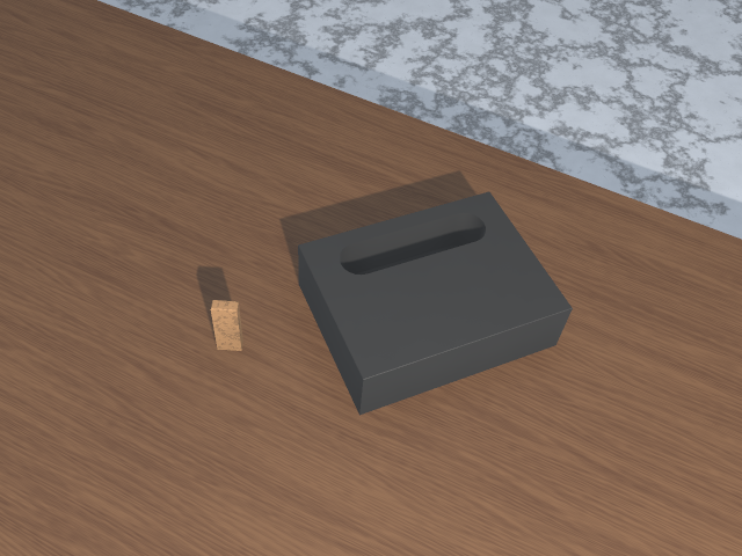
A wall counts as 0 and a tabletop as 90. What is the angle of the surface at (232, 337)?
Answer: 0 degrees.
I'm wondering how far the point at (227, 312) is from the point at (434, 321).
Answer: 16.8 cm.
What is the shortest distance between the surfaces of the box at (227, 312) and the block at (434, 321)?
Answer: 6.7 cm.
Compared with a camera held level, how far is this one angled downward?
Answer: 52 degrees.
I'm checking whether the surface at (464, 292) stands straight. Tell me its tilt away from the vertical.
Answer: 90 degrees.
